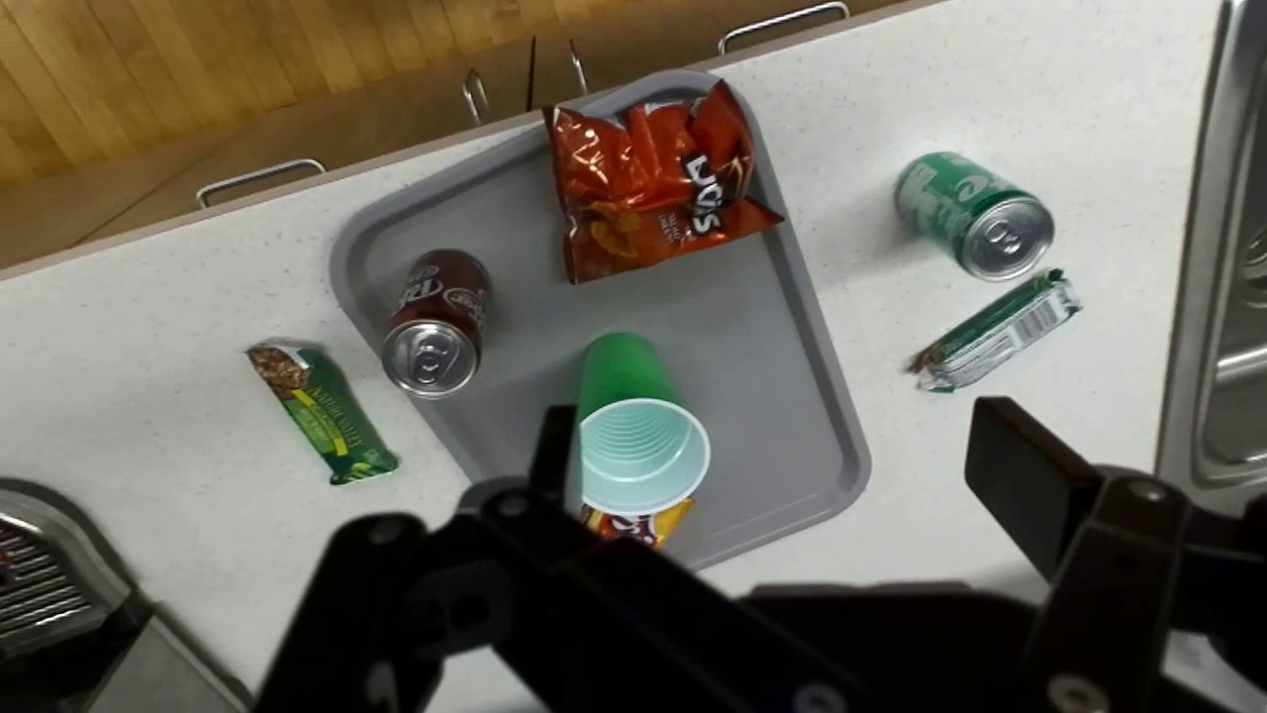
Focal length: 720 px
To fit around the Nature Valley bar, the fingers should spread 45 mm.
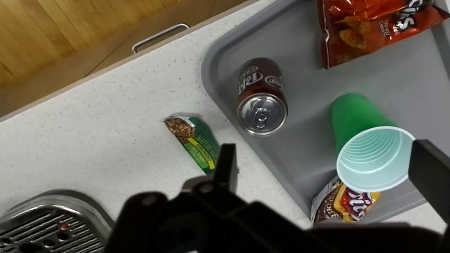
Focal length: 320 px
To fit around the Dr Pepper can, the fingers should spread 51 mm.
